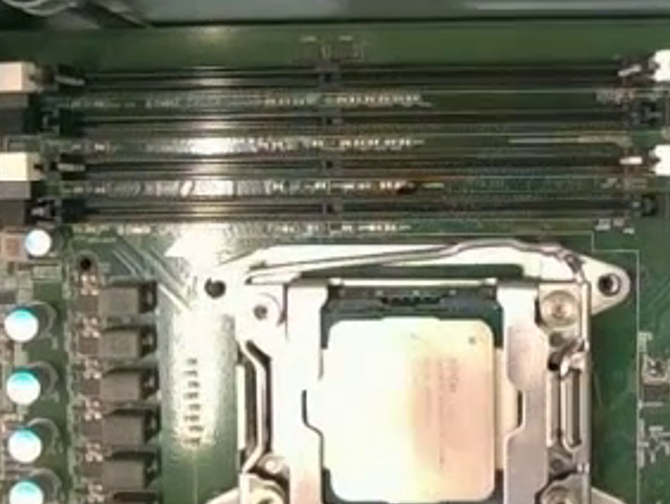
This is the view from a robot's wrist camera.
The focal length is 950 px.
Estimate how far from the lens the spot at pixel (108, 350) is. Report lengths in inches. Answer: About 9.0 inches
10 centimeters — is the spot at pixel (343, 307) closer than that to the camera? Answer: No
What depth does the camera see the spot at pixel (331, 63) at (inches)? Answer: About 8.8 inches
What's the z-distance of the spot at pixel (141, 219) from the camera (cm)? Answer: About 23.1 centimeters
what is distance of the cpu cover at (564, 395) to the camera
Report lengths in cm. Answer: About 21.6 centimeters
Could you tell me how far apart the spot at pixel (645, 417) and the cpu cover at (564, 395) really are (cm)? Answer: About 2.2 centimeters
